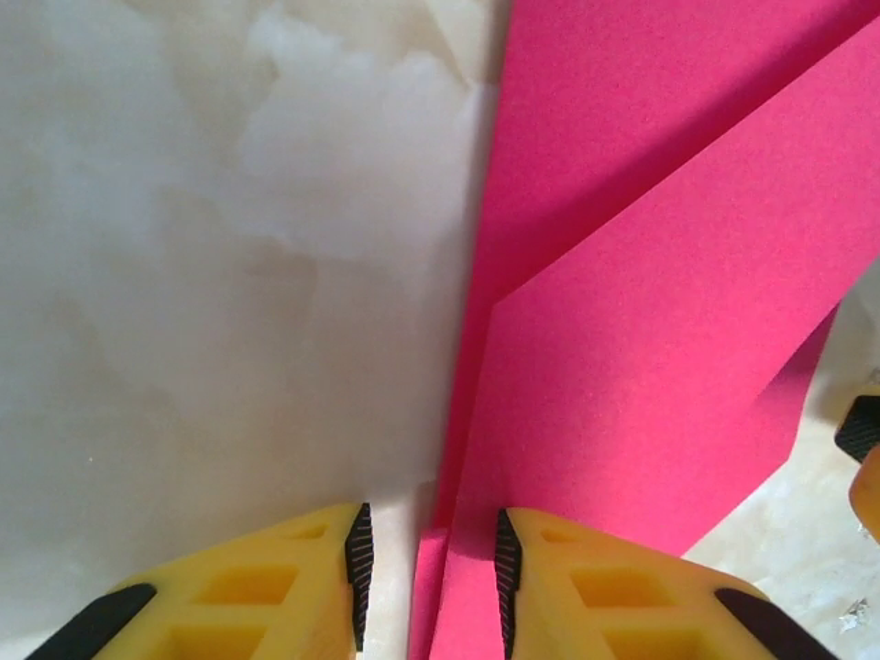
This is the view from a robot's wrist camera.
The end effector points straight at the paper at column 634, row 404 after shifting 4.0 cm right and 1.2 cm up.
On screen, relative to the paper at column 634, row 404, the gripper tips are lower.
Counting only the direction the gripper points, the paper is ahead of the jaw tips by 2.2 cm.
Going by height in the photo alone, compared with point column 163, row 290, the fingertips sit lower.
